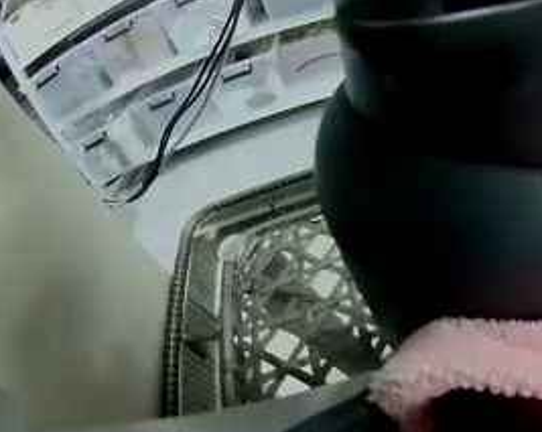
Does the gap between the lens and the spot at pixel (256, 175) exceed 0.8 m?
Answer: Yes
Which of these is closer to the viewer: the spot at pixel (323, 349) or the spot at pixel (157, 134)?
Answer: The spot at pixel (323, 349)
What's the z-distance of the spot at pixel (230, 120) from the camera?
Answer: 1.84 m
